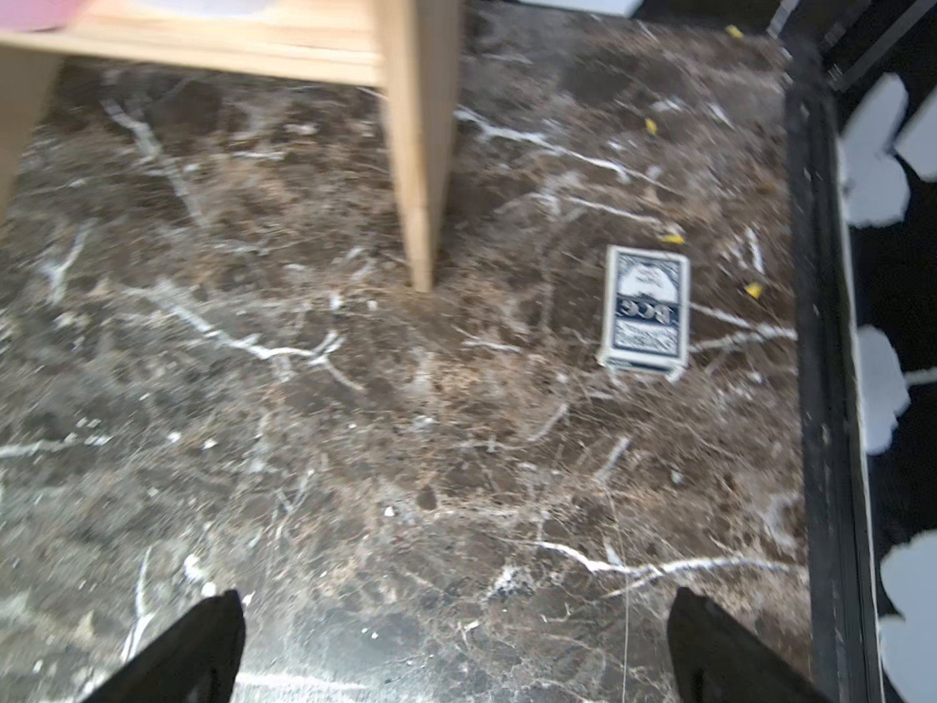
How far laterally do the gripper fingers have to travel to be aligned with the small card box at x=643, y=311?
[a] 153 millimeters left
[b] 153 millimeters right
-> b
Along the gripper's axis, how far is the small card box at x=643, y=311 ahead of the jaws?
[a] 925 millimeters
[b] 505 millimeters
[c] 276 millimeters
[d] 151 millimeters
-> c
